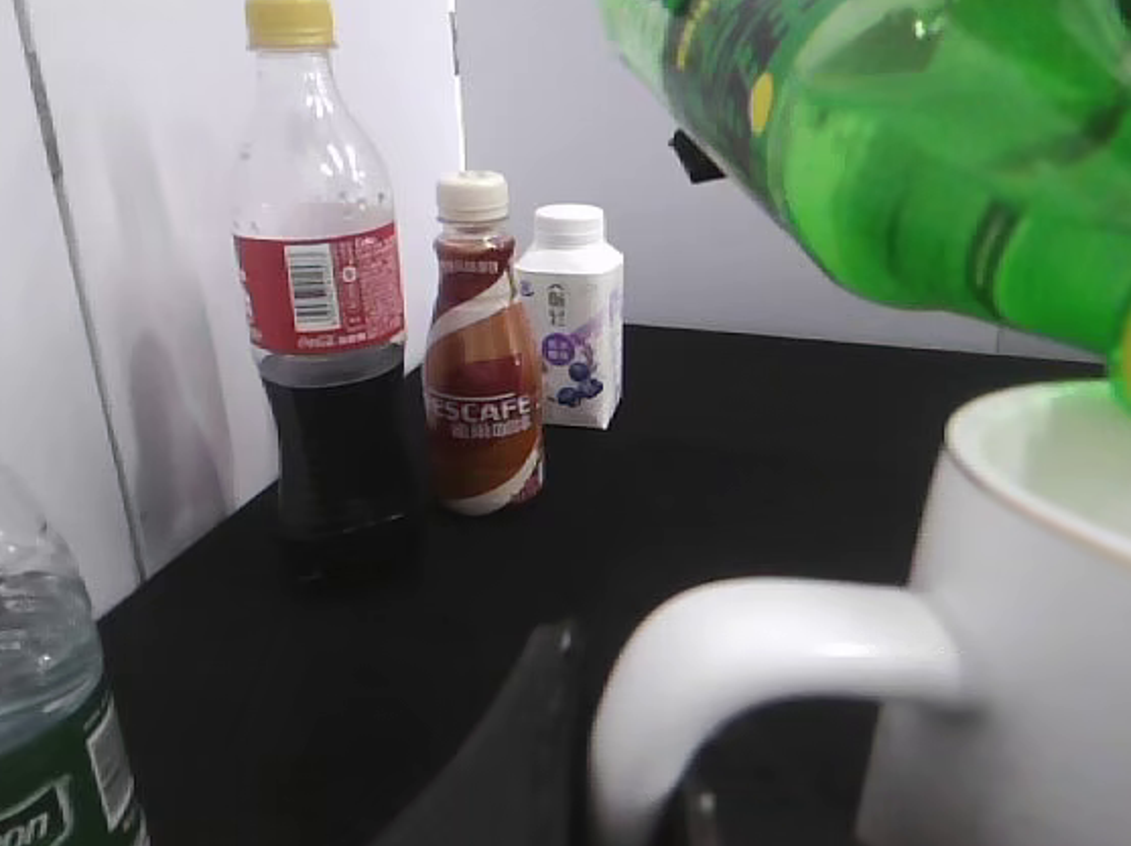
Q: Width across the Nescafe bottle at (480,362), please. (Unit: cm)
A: About 4.7 centimeters
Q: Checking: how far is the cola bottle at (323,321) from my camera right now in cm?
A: About 35.5 centimeters
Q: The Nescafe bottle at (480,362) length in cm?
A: About 14.7 centimeters
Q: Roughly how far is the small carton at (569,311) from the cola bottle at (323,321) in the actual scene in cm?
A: About 18.2 centimeters
